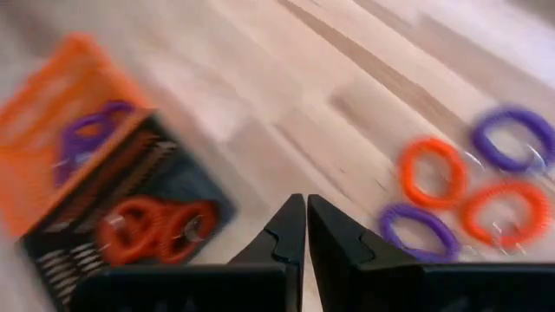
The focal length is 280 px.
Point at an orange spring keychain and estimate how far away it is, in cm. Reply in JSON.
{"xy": [428, 146], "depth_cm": 21.3}
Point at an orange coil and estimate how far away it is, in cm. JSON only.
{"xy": [534, 228], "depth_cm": 18.7}
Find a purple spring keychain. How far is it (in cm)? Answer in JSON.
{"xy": [397, 211], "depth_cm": 21.0}
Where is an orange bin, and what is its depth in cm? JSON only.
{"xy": [80, 81], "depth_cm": 27.8}
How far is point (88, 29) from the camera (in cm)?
32.8
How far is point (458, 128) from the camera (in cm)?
21.5
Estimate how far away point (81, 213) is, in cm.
24.5
